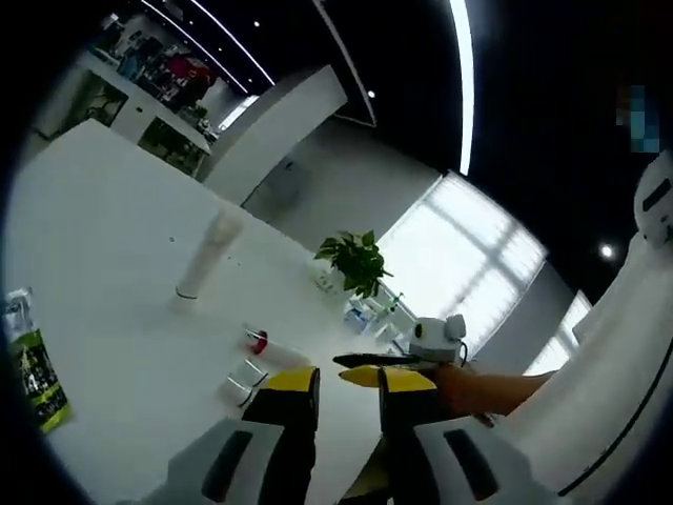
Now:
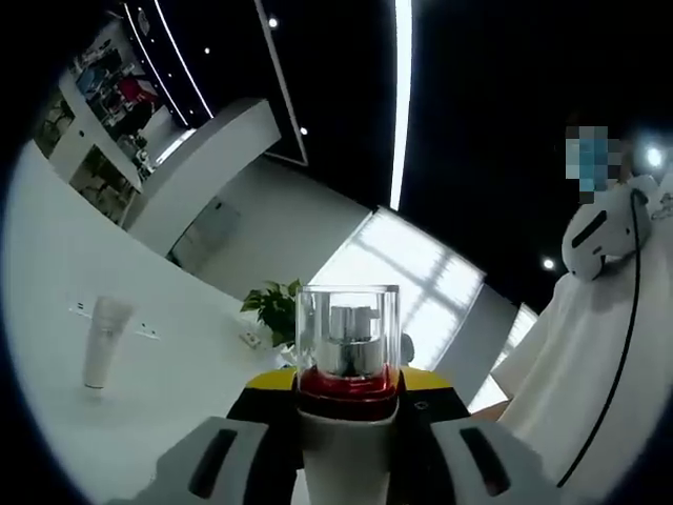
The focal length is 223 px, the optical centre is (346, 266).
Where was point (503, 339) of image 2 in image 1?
[557, 322]
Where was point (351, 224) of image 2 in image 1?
[422, 186]
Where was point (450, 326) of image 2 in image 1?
[510, 299]
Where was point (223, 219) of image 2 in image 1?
[294, 178]
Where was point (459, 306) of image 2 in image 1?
[520, 280]
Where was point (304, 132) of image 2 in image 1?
[371, 94]
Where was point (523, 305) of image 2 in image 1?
[579, 292]
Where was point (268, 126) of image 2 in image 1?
[334, 90]
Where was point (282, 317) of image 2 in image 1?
[355, 264]
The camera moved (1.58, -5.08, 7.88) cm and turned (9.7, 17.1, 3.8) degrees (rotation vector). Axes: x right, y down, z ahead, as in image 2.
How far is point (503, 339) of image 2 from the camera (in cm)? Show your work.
Same point in image 1: (557, 322)
Lens distortion: too large to triangulate
Estimated depth ≈ 223.2 cm
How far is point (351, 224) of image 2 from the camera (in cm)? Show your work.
Same point in image 1: (422, 186)
Lens distortion: too large to triangulate
Estimated depth ≈ 287.3 cm
